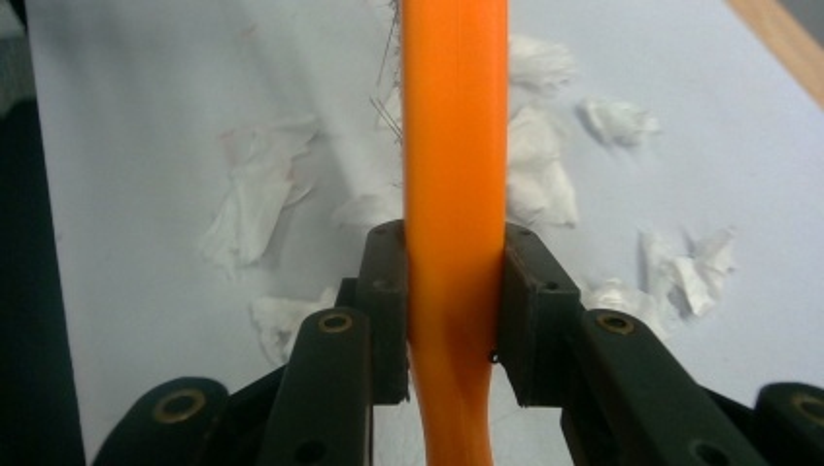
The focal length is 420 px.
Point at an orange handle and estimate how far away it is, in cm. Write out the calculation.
Position in the image: (453, 30)
Edge pixels: (407, 233), (502, 233)
Size in pixels = 502 - 407 = 95 px
Physical size: about 2.0 cm
Distance from the camera = focal length * physical size / size in pixels = 420 * 2.0 / 95 = 8.8 cm
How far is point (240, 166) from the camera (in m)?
0.226
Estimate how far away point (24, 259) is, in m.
0.192
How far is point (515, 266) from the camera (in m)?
0.085
